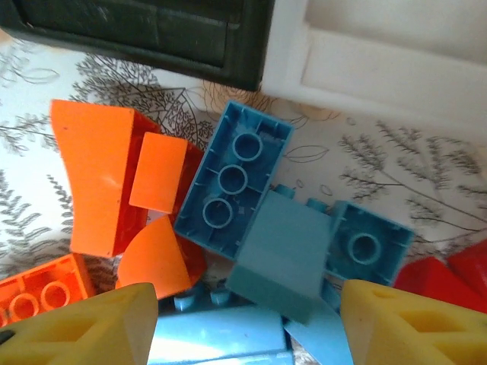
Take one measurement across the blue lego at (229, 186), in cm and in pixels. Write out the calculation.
Physical size ≈ 6.3 cm
Edges: (203, 246), (262, 112)
Apparent size = √((262 - 203)² + (246 - 112)²) = 146 px
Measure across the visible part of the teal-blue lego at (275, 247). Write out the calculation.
Physical size ≈ 3.1 cm
Edges: (247, 235), (322, 267)
Apparent size = √((322 - 247)² + (267 - 235)²) = 82 px
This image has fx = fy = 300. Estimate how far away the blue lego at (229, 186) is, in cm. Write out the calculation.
Depth = focal length × physical size / apparent size = 300 × 6.3 / 146 = 12.9 cm
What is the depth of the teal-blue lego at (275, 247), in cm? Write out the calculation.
Depth = focal length × physical size / apparent size = 300 × 3.1 / 82 = 11.3 cm
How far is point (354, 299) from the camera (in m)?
0.08
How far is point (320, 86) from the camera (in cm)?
11.6
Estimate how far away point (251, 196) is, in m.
0.13
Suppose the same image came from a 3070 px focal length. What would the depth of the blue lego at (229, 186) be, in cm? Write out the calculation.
Depth = focal length × physical size / apparent size = 3070 × 6.3 / 146 = 132.5 cm
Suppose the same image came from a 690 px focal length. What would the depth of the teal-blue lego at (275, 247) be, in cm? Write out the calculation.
Depth = focal length × physical size / apparent size = 690 × 3.1 / 82 = 26.1 cm
